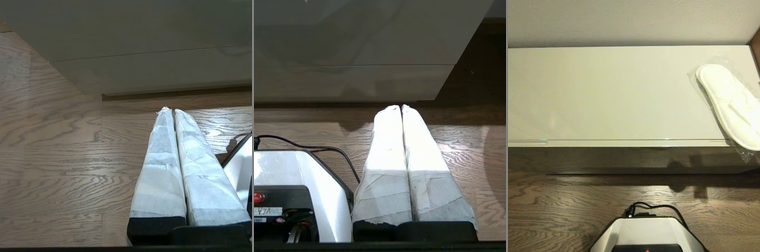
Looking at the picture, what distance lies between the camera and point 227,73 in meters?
0.68

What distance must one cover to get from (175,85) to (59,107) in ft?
1.55

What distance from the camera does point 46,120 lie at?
0.94 m

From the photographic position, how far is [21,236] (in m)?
0.87

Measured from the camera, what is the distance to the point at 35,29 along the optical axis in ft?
1.64

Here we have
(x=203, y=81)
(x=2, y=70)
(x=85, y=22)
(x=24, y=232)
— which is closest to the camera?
(x=85, y=22)

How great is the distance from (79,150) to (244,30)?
2.223 feet

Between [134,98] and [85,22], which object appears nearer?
[85,22]

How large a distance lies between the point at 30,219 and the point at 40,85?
524 mm

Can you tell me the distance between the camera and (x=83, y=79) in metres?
0.71

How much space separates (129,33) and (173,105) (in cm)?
41.4

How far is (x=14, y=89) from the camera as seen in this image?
1000 mm

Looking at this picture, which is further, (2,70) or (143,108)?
(2,70)

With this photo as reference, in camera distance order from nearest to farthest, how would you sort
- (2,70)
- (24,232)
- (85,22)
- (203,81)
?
1. (85,22)
2. (203,81)
3. (24,232)
4. (2,70)

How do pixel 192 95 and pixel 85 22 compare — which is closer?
pixel 85 22

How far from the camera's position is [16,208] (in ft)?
2.92

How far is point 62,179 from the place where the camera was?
0.88m

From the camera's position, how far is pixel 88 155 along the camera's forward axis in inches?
34.67

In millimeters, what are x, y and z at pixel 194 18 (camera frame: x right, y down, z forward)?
(145, -227, 467)

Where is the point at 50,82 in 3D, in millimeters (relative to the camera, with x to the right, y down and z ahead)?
(-306, -177, 977)

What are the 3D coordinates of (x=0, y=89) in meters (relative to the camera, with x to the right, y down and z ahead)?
(-0.520, -0.153, 1.013)

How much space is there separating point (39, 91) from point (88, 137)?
29.1 cm

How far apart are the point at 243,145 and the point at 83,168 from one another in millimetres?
571
